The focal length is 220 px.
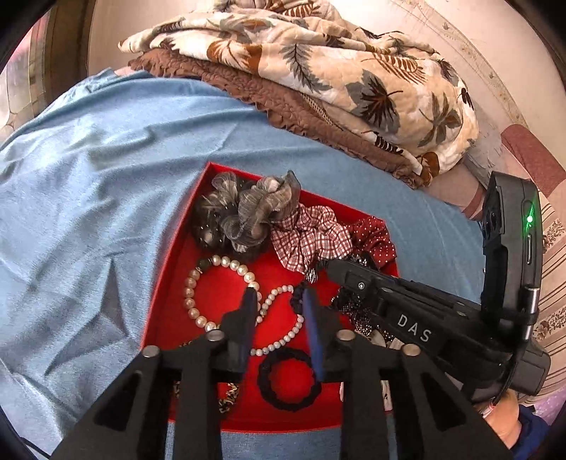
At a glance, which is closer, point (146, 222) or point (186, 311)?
point (186, 311)

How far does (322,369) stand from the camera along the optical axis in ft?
0.205

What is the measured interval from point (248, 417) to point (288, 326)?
3.46 inches

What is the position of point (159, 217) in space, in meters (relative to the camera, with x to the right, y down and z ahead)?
(-0.123, -0.020, 0.193)

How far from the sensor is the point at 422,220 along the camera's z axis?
39.7 cm

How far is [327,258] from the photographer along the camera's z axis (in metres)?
0.205

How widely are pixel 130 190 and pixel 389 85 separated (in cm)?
46.9

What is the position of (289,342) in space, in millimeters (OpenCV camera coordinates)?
(7, 90, 171)

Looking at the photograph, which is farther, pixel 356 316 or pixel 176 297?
pixel 356 316

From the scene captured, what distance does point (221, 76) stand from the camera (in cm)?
36.1

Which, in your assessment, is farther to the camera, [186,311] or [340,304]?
[340,304]

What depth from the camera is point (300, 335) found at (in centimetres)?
17.8

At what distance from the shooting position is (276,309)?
0.606 feet

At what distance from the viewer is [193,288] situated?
0.165 meters

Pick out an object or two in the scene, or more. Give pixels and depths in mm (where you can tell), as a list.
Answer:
- grey scrunchie [248, 212]: 156 mm
- folded leaf-print quilt [318, 71]: 306 mm
- blue cloth [106, 177]: 177 mm
- large pearl bracelet [193, 283]
- dotted red scrunchie [375, 237]: 244 mm
- small pearl bracelet [283, 340]

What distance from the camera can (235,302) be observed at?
174 millimetres

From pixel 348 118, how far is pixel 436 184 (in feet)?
1.182

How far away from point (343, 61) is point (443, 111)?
0.839 feet
